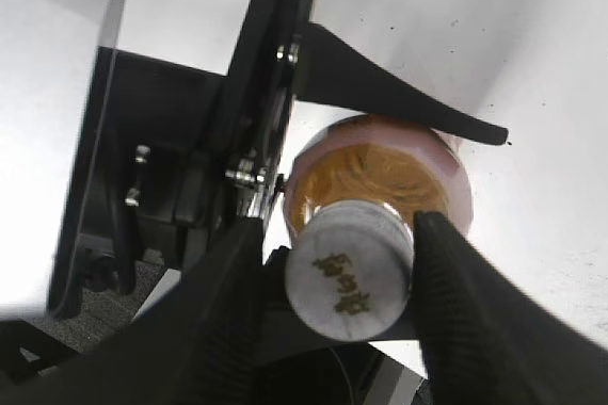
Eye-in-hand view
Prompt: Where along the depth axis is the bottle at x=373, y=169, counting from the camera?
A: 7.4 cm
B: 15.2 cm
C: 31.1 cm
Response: B: 15.2 cm

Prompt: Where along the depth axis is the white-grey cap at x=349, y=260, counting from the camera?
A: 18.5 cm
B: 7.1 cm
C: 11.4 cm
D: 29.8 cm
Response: C: 11.4 cm

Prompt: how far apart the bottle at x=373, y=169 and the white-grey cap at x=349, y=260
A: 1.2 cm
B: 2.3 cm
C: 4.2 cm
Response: C: 4.2 cm

